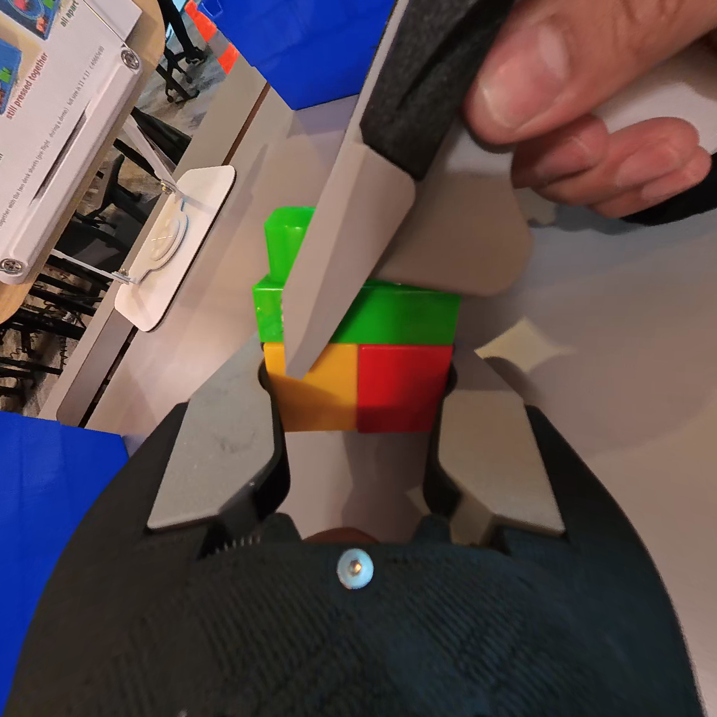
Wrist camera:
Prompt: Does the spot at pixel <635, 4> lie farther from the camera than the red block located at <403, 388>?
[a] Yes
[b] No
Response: b

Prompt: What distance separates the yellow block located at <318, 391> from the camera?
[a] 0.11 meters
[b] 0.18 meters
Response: a

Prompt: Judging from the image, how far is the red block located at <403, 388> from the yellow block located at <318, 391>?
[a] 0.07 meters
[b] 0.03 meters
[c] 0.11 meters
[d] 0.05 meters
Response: b

